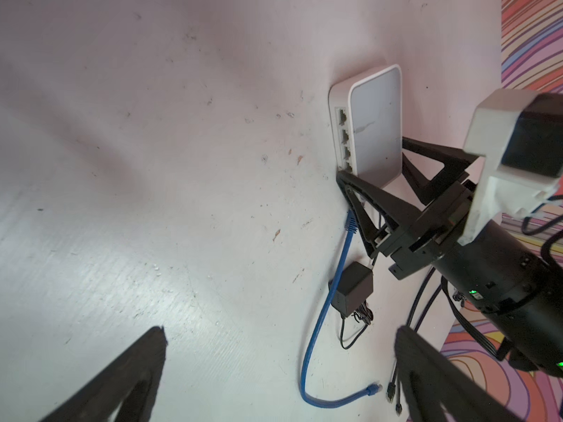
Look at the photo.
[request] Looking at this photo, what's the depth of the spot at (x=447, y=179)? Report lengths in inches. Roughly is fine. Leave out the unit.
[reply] 9
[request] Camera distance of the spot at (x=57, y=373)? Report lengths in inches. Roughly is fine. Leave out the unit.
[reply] 5
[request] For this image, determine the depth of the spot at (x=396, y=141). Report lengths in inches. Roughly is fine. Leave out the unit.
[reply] 9
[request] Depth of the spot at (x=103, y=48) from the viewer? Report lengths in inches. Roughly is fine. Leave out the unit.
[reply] 4
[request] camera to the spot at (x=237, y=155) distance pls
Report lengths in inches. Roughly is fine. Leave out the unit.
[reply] 7
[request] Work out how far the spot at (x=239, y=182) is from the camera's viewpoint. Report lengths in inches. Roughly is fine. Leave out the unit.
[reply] 7
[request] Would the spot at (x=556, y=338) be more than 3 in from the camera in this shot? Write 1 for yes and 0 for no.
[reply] 1
